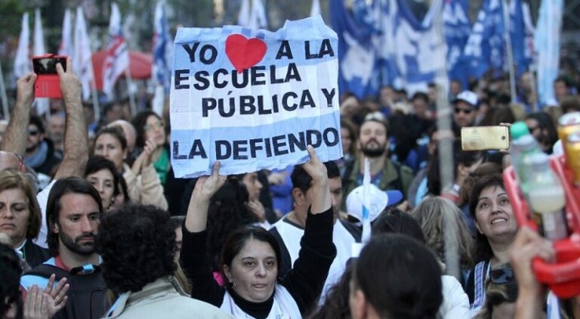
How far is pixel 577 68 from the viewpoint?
26.6 metres

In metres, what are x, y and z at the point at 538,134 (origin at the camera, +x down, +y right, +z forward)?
(-0.23, 2.30, 9.95)

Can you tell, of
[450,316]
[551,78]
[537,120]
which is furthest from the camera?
[551,78]

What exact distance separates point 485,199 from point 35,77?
3.05 metres

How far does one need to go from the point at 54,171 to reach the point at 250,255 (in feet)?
10.4

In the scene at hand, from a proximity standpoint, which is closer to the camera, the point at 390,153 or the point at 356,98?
the point at 390,153

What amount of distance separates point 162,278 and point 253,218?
2924mm

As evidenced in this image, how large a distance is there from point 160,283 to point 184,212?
162 inches

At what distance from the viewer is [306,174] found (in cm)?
693

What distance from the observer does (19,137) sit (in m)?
7.16

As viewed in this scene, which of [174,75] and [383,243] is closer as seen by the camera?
[383,243]

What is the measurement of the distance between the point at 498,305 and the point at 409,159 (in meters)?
7.48

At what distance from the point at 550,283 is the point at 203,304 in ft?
5.14

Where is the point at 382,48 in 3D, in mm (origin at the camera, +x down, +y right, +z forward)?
(-2207, 1833, 21312)

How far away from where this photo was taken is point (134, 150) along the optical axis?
34.2 feet

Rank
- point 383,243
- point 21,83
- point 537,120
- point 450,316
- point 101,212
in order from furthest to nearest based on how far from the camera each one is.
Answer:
point 537,120
point 21,83
point 101,212
point 450,316
point 383,243

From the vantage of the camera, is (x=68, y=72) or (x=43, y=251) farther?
(x=68, y=72)

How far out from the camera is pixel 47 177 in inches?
370

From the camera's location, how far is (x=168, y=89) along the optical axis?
63.4 ft

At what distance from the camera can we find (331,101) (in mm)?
5422

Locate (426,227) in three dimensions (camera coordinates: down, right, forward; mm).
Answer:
(407, 812, 6410)

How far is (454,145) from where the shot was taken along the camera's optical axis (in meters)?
9.10

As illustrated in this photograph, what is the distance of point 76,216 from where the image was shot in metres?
5.66
